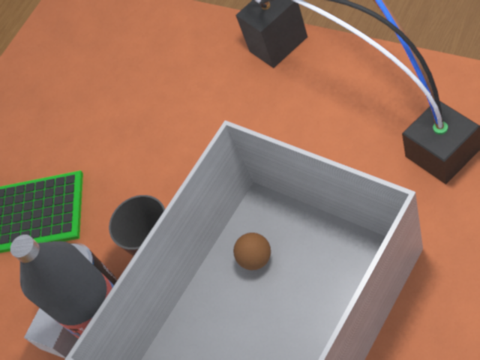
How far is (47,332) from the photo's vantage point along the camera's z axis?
1167 mm

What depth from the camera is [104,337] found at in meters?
1.056

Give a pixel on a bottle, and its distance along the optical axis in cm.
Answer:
(61, 281), 97.2 cm

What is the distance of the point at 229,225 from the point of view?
1.241m

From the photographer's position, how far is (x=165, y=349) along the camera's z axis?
1.161m

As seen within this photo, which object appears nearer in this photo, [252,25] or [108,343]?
[108,343]

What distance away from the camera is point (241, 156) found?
3.947ft

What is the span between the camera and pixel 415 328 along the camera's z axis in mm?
1084

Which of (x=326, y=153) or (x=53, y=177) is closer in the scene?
(x=326, y=153)

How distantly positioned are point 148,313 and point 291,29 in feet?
1.810

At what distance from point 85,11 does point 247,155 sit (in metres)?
0.596

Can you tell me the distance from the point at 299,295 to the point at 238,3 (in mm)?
1431

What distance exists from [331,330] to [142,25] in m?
0.734

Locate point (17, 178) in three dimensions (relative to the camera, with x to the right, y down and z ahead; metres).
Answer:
(-0.400, -0.002, 1.406)

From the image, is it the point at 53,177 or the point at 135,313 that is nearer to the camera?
the point at 135,313

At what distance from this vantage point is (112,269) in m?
1.258

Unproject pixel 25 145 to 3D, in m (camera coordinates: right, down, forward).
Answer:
(-0.395, -0.064, 1.442)

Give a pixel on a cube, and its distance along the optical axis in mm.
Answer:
(50, 335), 1163 mm

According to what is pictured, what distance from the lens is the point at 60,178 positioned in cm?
135.9
